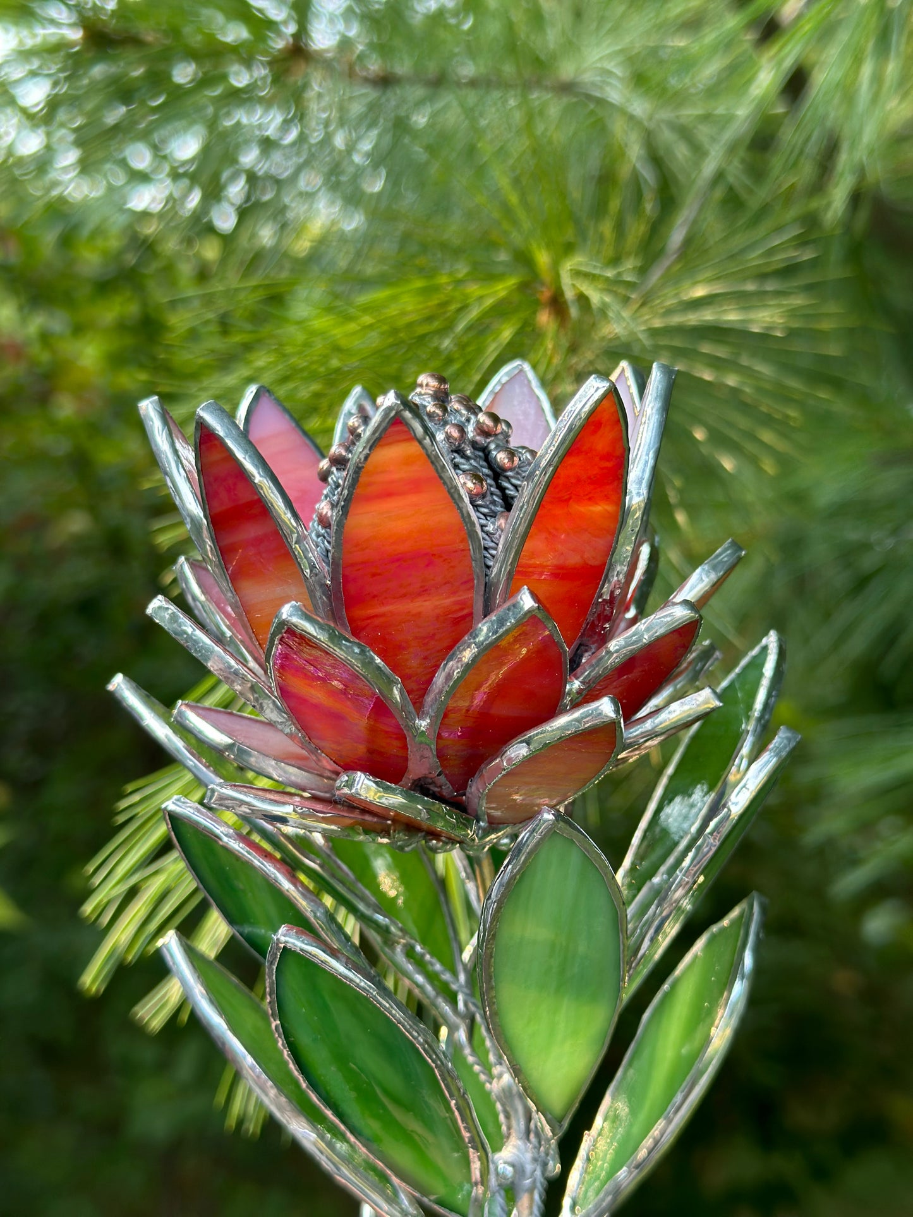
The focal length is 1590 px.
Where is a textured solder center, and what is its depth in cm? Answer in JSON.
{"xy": [463, 453], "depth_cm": 33.2}
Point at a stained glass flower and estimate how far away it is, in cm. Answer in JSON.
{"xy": [435, 599], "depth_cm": 30.3}
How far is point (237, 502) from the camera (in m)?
0.30
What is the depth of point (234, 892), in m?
0.33
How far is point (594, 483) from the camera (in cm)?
30.8
